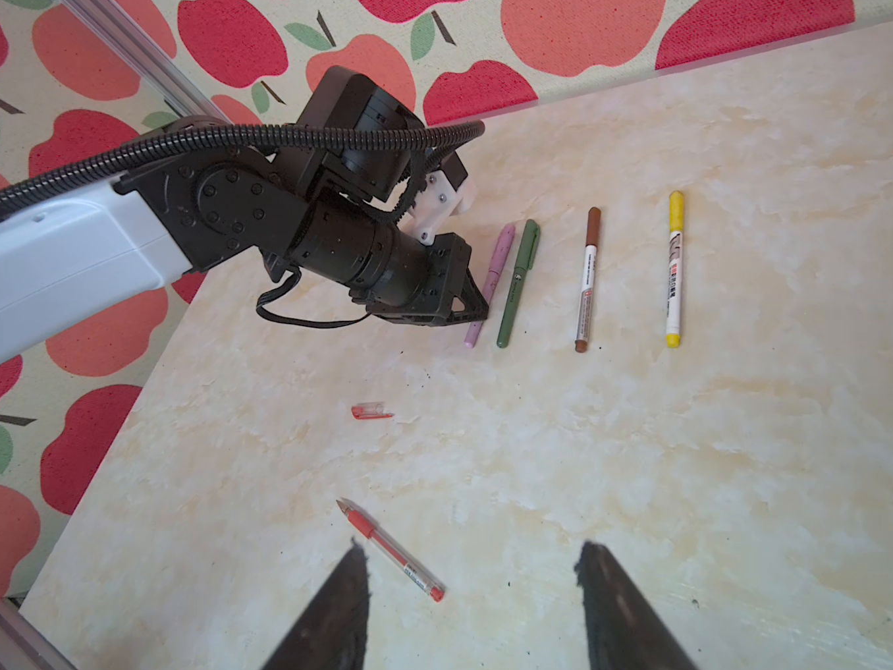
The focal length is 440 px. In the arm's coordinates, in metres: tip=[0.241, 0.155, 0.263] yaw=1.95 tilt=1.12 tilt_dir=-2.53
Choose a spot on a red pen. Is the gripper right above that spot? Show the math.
Red pen: pixel (392, 552)
Where the gripper would land: (641, 612)
Offset right in the image ≈ -0.194 m
Offset up in the image ≈ 0.045 m
Image right, in the arm's axes = (cos(yaw), sin(yaw)) = (cos(1.95), sin(1.95)) = (-0.370, 0.929)
Image up, in the arm's axes = (-sin(yaw), cos(yaw)) = (-0.929, -0.370)
Move = offset right × image right + offset up × image up = -0.194 × (-0.370, 0.929) + 0.045 × (-0.929, -0.370) = (0.030, -0.197) m
New position = tip + move = (0.241, 0.155) + (0.030, -0.197) = (0.271, -0.042) m
Length of the move = √(0.030² + (-0.197)²) = 0.199 m
Lined up (within 0.02 m)? 0.199 ≥ 0.02, so no
